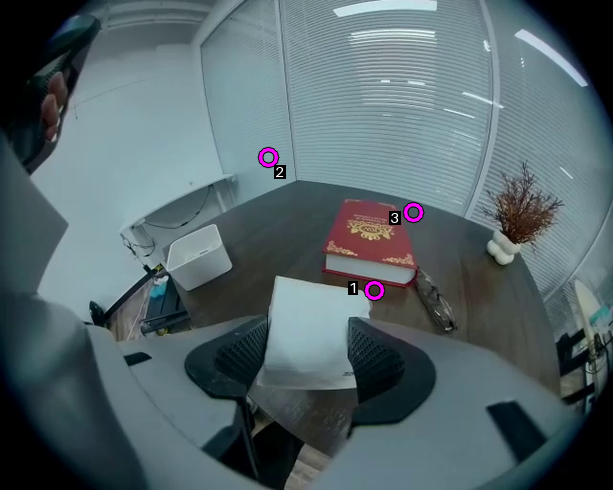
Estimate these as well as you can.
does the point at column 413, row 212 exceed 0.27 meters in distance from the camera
yes
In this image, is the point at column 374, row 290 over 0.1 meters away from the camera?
yes
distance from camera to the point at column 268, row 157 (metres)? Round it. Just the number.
1.01
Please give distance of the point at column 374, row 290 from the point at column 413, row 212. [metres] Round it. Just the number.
0.42
